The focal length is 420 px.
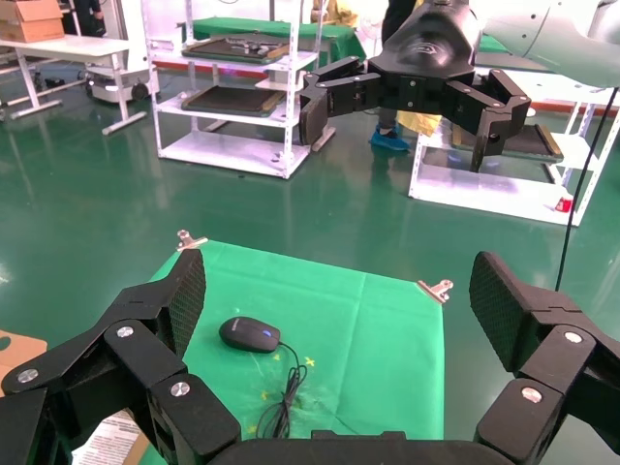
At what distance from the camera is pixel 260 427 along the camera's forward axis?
582 millimetres

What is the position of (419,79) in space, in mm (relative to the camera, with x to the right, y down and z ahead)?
(72, -99, 274)

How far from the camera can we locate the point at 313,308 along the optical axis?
779 millimetres

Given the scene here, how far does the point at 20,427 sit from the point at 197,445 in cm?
3.5

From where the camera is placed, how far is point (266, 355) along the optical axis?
26.97 inches

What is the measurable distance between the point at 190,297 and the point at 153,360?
4.7 centimetres

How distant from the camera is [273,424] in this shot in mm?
585

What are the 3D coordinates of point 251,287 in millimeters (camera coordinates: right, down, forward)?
(-113, 106, 817)

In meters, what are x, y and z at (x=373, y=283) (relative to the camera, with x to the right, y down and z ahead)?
(0.127, 0.102, 0.846)

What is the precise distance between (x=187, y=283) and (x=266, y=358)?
1.872 ft

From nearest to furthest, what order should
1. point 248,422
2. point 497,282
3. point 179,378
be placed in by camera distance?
point 179,378 → point 497,282 → point 248,422

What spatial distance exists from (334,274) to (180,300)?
73.8 cm

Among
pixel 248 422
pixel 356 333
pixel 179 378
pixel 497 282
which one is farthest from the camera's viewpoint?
pixel 356 333

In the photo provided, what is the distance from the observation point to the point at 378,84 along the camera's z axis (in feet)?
0.933

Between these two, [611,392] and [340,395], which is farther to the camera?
[340,395]

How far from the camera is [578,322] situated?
113 mm

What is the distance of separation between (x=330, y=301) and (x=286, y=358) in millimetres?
157

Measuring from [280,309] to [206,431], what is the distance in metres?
0.704

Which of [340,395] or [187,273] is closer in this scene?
[187,273]

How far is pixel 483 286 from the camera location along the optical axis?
0.148 metres

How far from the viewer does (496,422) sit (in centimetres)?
7.8

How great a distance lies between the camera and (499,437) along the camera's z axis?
7.4 centimetres

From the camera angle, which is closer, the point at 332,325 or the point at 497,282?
the point at 497,282
